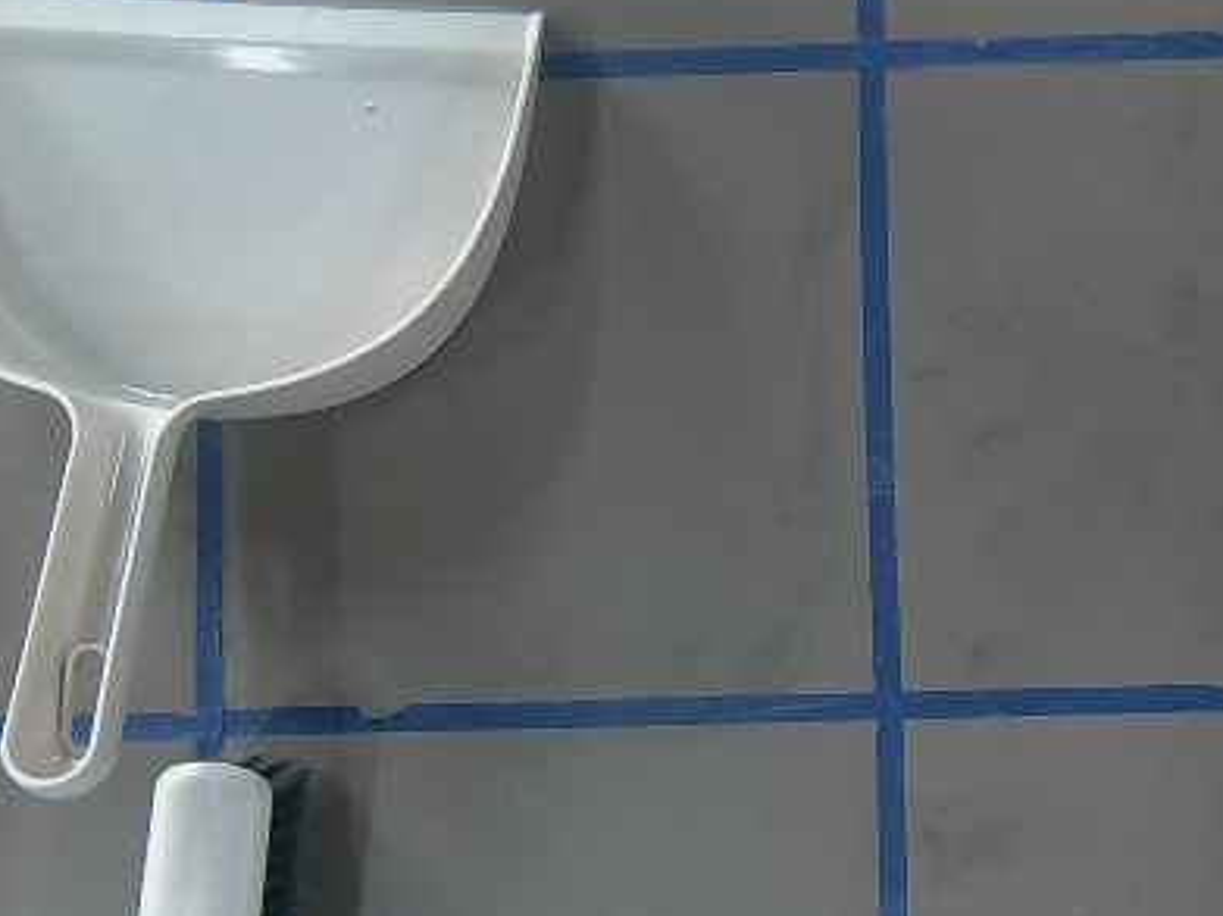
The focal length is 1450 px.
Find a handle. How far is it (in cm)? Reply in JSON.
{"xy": [79, 639], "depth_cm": 46.2}
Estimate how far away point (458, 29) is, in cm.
52.4
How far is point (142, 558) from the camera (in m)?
0.46
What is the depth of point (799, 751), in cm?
51.6
